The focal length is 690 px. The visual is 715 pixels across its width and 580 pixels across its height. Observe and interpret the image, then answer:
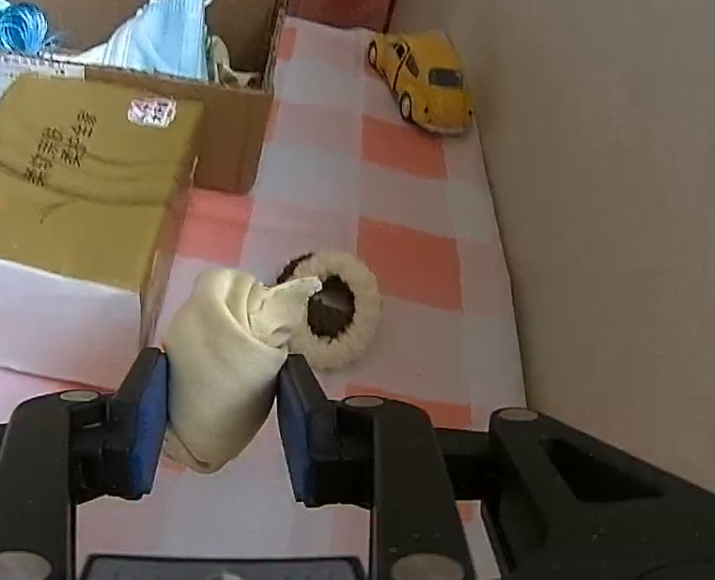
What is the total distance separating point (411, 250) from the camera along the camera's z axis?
36.7 cm

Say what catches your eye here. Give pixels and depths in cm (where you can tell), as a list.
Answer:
- open cardboard box (69, 5): 40.5 cm
- yellow toy car (420, 80): 45.5 cm
- fluffy cream ring (335, 310)
- gold tissue pack (60, 183): 24.8 cm

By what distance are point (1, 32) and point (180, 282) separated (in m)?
0.207

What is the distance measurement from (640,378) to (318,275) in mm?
135

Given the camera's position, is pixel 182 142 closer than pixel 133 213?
No

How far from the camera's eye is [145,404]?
10.7 centimetres

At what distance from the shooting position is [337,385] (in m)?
0.292

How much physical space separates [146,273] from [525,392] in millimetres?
189

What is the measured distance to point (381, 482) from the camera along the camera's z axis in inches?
3.15

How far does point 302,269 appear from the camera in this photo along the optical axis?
290mm

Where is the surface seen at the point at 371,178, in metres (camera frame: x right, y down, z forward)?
(0.009, -0.064, 0.408)

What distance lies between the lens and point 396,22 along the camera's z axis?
90.7cm

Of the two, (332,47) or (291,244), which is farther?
(332,47)

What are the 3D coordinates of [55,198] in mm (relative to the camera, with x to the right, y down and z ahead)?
(-111, -33, 241)

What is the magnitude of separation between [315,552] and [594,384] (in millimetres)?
126

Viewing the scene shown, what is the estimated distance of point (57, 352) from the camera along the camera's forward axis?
0.796 ft

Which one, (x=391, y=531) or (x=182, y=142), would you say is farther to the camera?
(x=182, y=142)

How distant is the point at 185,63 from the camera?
339 mm
